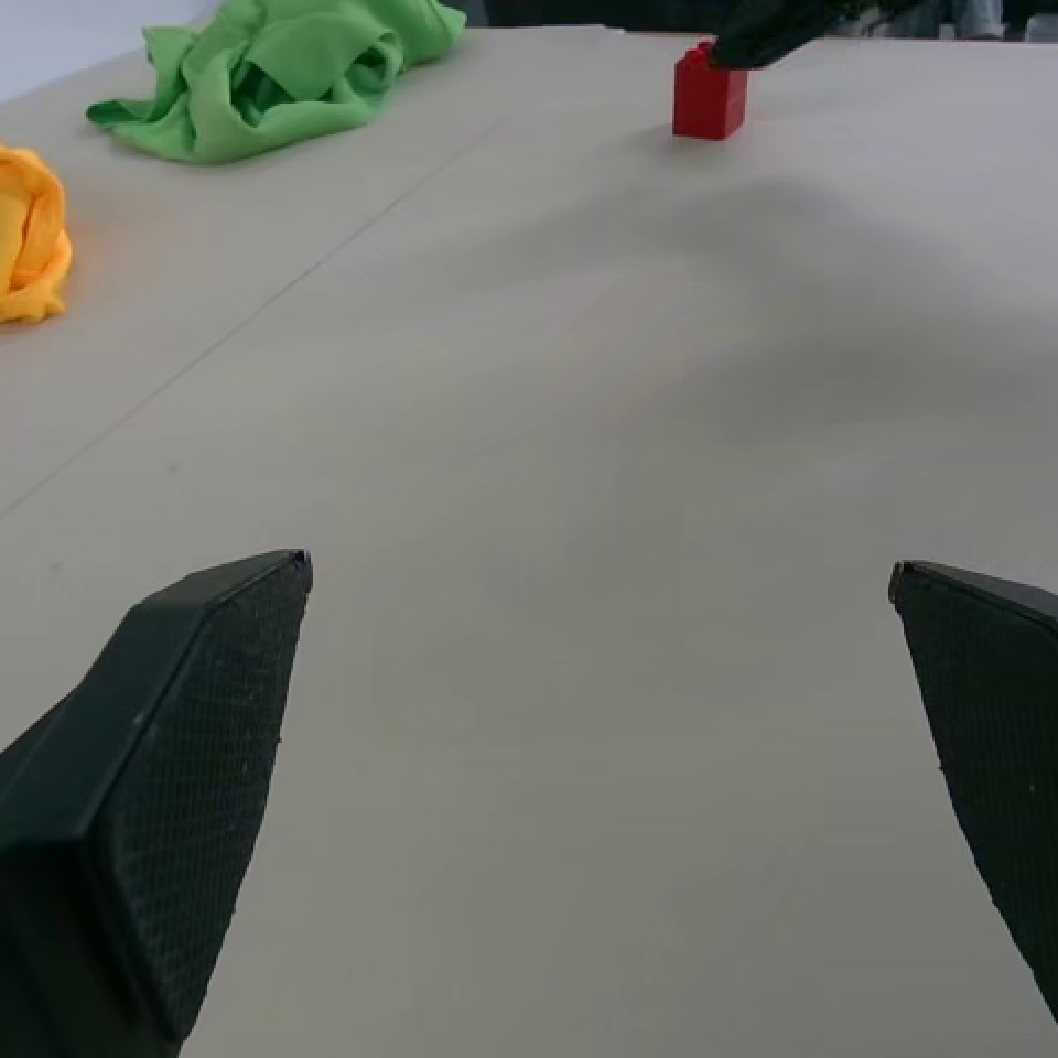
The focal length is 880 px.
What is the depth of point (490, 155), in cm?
48.6
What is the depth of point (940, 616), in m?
0.094
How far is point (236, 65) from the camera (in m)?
0.544
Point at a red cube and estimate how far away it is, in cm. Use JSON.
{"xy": [713, 93], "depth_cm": 45.6}
